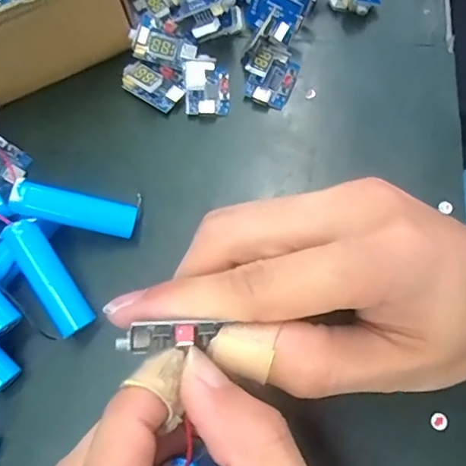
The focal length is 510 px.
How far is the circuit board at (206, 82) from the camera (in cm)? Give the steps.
Edge pixels: (204, 56), (204, 116)
Actual size: about 3.0 cm
Apparent size = 116 - 56 = 60 px
Depth = focal length * actual size / apparent size = 510 * 3.0 / 60 = 25.5 cm
